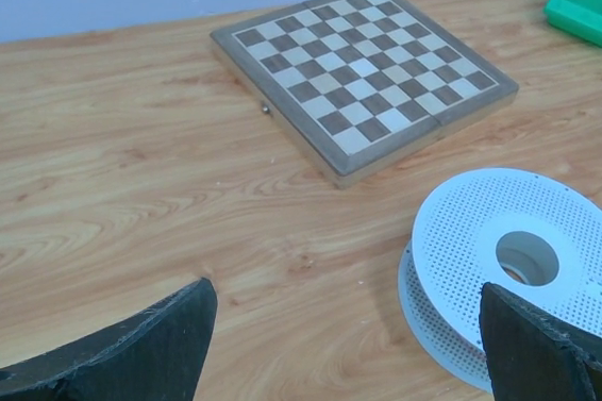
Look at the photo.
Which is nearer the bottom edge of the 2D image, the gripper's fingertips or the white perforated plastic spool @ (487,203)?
the gripper's fingertips
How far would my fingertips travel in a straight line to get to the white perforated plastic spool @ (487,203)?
around 294 millimeters
